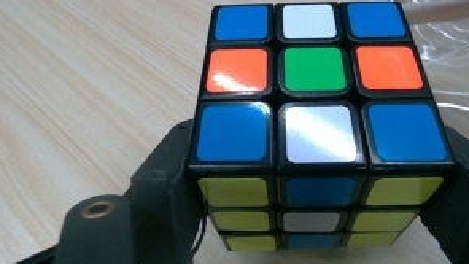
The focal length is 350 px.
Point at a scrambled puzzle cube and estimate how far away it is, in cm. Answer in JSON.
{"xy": [320, 159], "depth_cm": 6.7}
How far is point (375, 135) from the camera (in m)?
0.069
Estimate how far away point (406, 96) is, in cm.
7.4
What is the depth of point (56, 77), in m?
0.195
